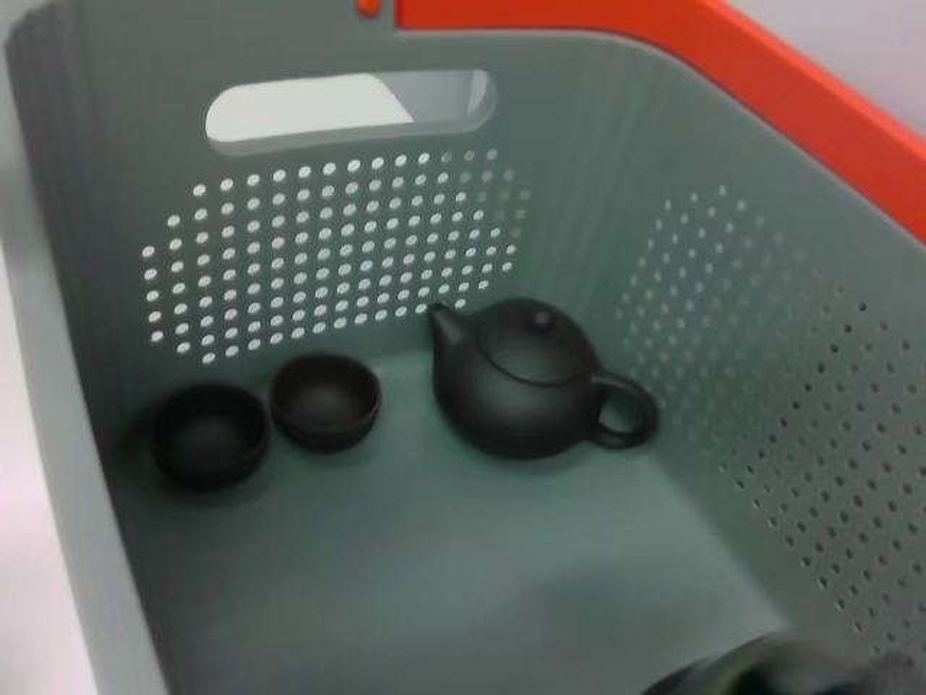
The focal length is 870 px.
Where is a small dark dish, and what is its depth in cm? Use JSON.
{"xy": [326, 397], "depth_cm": 38.9}
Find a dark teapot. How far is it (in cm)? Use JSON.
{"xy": [523, 384], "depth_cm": 37.7}
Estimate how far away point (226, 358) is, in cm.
37.7
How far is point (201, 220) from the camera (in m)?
0.33
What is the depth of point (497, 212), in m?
0.39
